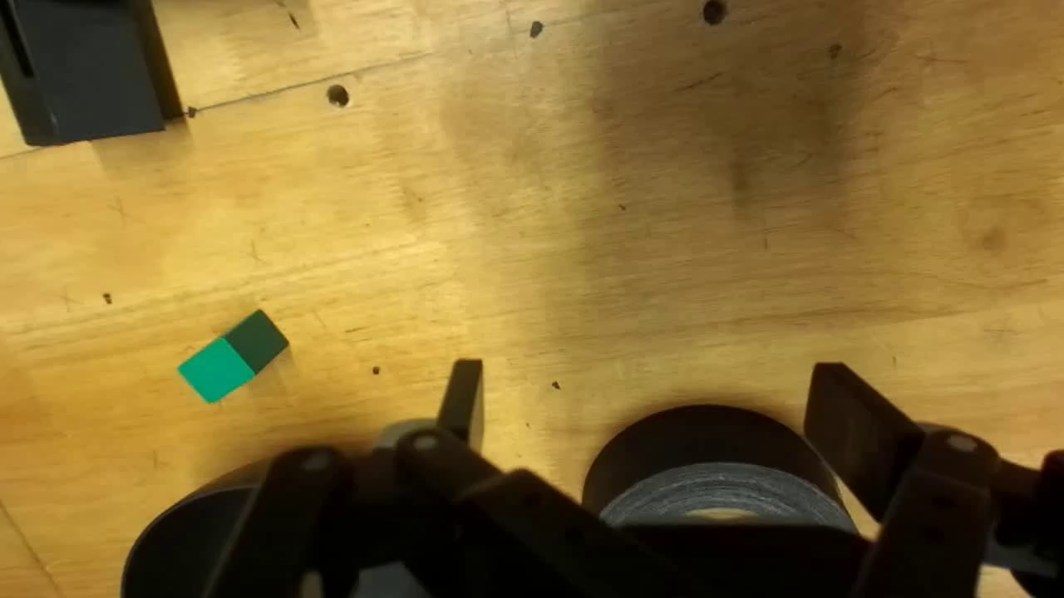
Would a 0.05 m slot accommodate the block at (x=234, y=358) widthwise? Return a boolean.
True
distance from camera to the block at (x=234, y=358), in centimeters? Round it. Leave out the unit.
28
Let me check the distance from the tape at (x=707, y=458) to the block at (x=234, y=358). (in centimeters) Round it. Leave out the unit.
22
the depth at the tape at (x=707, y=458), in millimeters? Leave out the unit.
261
